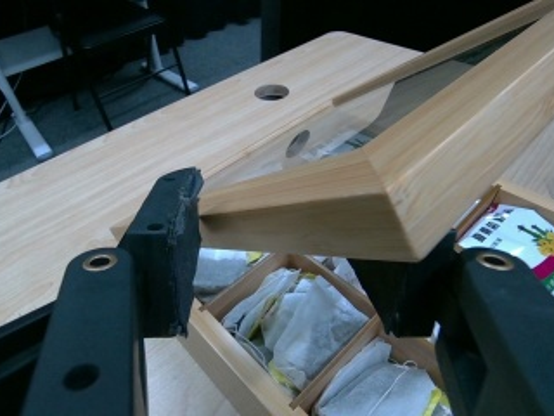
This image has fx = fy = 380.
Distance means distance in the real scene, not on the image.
From the point at (x=289, y=75) to the point at (x=239, y=44) it is 209 cm.
From the point at (x=7, y=247) to the point at (x=115, y=37) it is 141 cm.
From the point at (x=359, y=335) to the point at (x=104, y=201) it is 29 cm.
Measured from the camera, the point at (x=115, y=37) sits behind the point at (x=7, y=247) by 114 cm.
The range from the camera to the point at (x=63, y=227) is 35 cm.
The camera sees the point at (x=239, y=44) at a depth of 245 cm.
The photo places the point at (x=289, y=75) at a depth of 58 cm.
Of the point at (x=359, y=335) and the point at (x=104, y=201), the one sitting further away is the point at (x=104, y=201).
